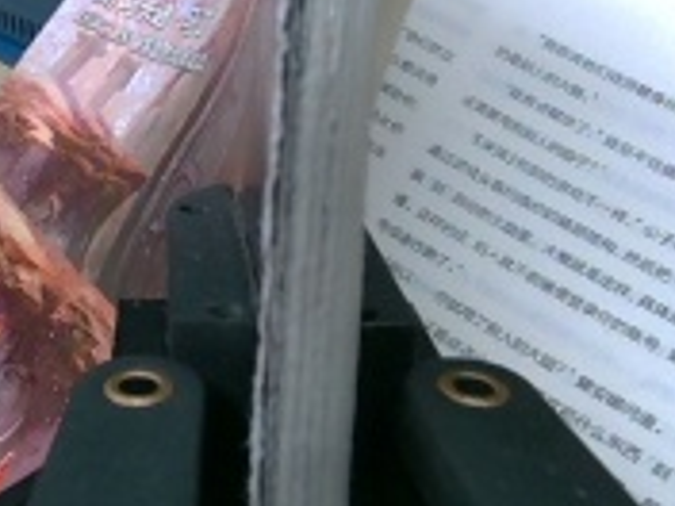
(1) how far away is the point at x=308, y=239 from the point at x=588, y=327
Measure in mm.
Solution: 141
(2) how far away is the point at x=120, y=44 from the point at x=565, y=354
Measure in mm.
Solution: 114
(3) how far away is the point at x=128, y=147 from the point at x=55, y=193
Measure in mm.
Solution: 20
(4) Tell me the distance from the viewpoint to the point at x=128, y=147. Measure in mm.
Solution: 157
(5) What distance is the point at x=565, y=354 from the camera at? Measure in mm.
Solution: 189
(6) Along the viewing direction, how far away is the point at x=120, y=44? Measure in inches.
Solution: 7
